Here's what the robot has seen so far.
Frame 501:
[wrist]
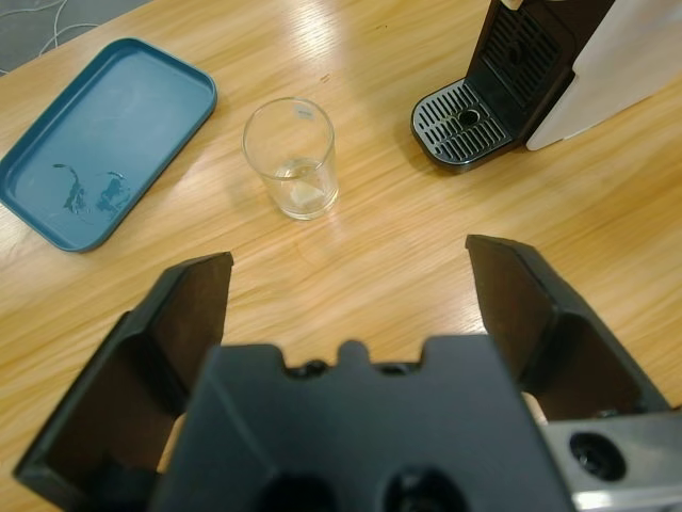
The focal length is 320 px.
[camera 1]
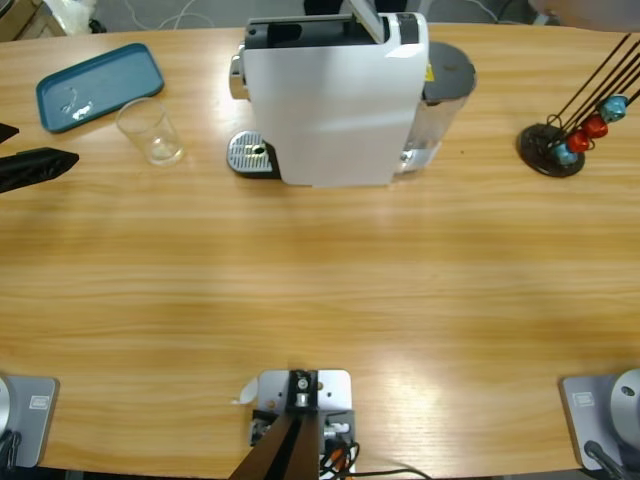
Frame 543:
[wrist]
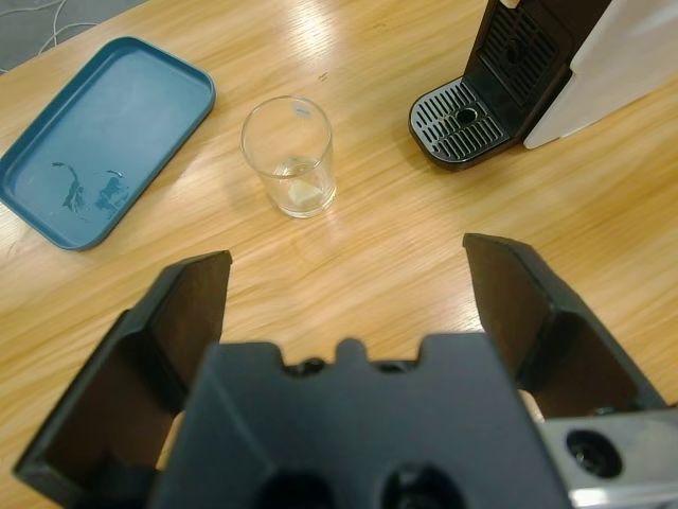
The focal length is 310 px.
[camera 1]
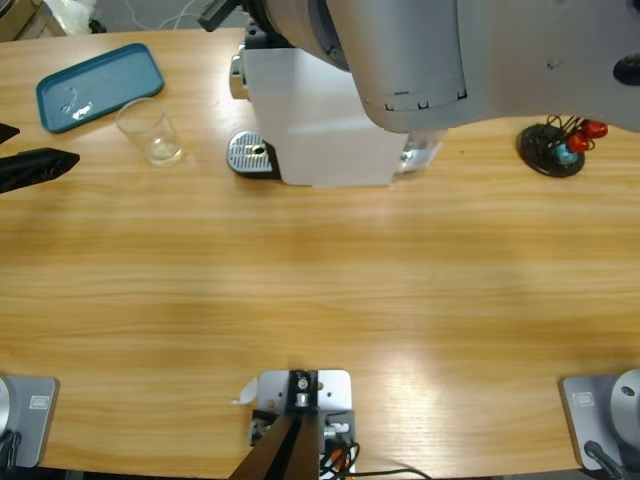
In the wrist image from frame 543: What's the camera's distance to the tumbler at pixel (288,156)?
33.3 centimetres.
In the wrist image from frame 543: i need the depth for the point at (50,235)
31.9 centimetres.
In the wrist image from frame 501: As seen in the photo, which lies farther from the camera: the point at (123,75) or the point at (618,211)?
The point at (123,75).
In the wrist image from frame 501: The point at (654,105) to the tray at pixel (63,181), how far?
64.6 centimetres.
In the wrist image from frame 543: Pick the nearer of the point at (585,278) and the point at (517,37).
The point at (517,37).
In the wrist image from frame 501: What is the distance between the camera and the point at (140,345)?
7.1 centimetres.
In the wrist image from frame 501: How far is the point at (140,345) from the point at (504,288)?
9.8 centimetres.
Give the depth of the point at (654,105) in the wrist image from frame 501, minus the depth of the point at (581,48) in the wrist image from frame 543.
12.8 centimetres.
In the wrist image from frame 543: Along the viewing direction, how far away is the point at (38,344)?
30.0 centimetres.
